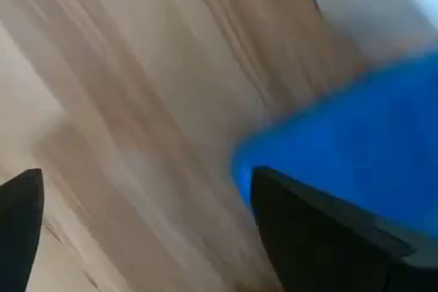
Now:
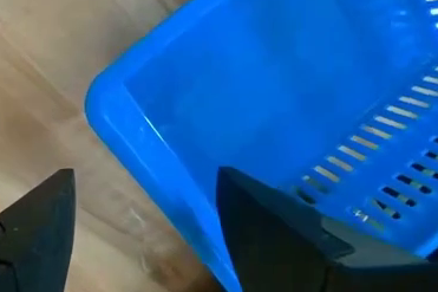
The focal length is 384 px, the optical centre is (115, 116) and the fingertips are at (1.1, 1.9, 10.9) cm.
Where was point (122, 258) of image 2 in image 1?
[220, 281]
